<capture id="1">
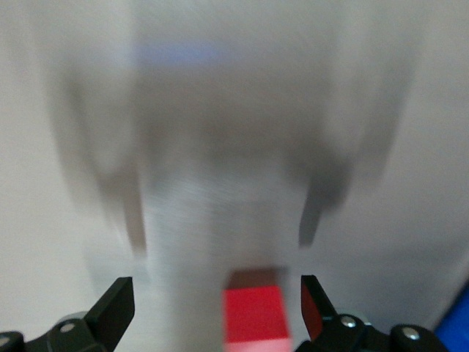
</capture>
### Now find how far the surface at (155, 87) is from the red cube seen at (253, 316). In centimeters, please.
13.2cm

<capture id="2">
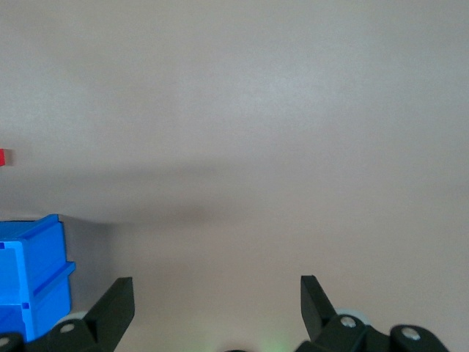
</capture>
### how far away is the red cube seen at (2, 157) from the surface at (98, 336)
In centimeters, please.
67.1cm

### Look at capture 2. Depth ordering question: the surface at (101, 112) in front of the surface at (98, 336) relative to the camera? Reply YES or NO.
NO

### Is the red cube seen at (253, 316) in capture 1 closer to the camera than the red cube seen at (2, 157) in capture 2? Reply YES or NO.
YES

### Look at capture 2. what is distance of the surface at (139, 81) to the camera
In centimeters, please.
57.9cm

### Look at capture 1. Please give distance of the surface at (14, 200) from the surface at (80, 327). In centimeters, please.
7.4cm

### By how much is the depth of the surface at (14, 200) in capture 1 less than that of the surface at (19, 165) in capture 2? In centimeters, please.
48.2cm

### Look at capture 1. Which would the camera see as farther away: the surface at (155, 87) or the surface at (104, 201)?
the surface at (104, 201)

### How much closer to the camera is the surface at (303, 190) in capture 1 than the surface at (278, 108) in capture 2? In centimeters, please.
44.2cm

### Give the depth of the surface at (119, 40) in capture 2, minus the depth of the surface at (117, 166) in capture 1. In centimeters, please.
43.2cm

